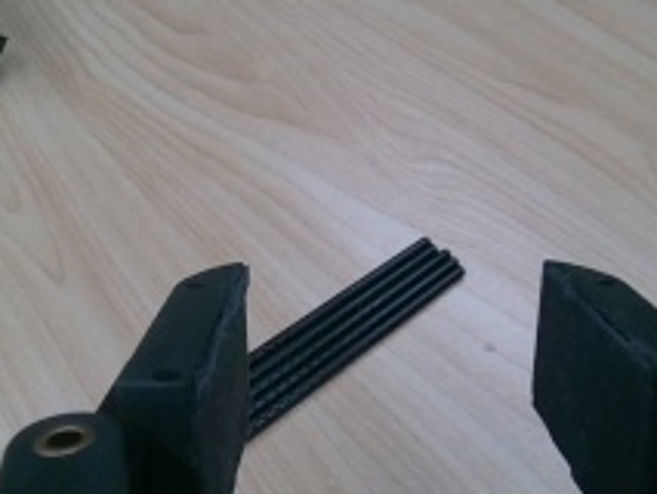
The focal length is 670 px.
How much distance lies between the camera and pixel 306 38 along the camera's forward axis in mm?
355

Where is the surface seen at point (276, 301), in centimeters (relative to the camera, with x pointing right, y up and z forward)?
(-2.0, -2.1, 26.1)

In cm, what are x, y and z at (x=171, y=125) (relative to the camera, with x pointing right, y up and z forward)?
(-7.5, 5.8, 32.3)

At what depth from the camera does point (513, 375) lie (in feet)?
0.774

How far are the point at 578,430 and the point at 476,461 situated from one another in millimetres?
143

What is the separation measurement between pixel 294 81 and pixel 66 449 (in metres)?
0.288

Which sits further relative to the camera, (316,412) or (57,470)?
(316,412)

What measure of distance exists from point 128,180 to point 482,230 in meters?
0.157

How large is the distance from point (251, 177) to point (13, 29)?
0.610 ft

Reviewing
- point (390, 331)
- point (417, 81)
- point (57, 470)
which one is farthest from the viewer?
point (417, 81)

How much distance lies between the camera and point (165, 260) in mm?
275

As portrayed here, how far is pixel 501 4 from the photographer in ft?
1.185

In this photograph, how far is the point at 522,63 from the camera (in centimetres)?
33.2

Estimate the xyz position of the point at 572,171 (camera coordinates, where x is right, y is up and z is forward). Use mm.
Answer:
(105, 33, 289)

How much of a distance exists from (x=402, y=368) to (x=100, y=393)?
4.33 inches

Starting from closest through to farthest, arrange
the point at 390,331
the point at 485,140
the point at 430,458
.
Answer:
the point at 430,458 < the point at 390,331 < the point at 485,140

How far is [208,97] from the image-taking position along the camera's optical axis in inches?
13.10

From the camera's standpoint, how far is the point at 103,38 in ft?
1.205

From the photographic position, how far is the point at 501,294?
0.256 metres

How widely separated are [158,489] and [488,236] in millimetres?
220

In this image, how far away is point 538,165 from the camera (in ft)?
0.959

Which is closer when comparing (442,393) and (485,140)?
(442,393)
